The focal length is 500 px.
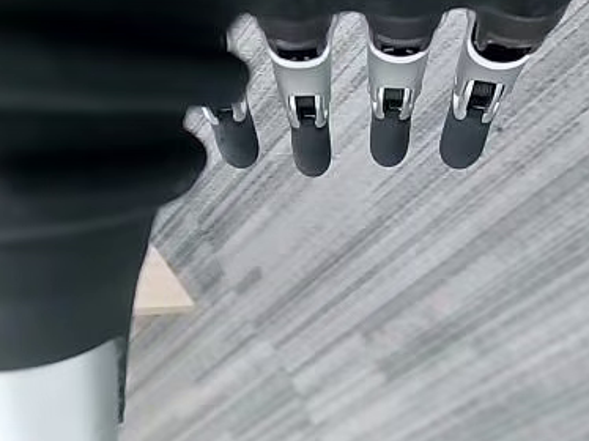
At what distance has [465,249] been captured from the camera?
0.630m

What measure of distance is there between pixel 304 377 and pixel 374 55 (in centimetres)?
66.7

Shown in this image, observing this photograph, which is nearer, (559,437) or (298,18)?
(298,18)

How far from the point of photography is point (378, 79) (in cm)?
15.7

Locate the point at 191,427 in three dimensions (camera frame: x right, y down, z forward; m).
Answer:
(-0.190, 0.378, 0.876)

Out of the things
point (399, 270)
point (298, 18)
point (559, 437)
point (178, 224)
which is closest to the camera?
point (298, 18)

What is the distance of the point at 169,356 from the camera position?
916 mm

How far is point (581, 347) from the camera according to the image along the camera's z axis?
557 mm

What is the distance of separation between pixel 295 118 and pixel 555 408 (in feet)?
1.831

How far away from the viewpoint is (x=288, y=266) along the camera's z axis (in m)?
0.775

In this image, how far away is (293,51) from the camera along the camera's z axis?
0.444 feet

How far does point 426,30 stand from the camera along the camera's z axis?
12.4 cm

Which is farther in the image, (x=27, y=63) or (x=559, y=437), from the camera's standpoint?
(x=559, y=437)

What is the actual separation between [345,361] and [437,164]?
30.1 centimetres

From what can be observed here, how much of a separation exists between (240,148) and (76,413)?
123 millimetres

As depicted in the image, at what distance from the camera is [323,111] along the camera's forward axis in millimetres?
165

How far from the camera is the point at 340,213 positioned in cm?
73.0

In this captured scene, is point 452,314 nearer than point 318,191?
Yes

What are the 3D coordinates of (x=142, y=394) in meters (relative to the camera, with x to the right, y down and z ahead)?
(-0.303, 0.344, 0.954)

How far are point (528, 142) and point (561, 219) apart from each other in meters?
0.097

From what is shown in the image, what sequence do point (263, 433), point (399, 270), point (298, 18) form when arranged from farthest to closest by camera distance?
1. point (263, 433)
2. point (399, 270)
3. point (298, 18)

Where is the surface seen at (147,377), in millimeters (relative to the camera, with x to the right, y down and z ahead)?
(-291, 307, 950)

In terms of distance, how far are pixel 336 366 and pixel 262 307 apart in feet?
0.519
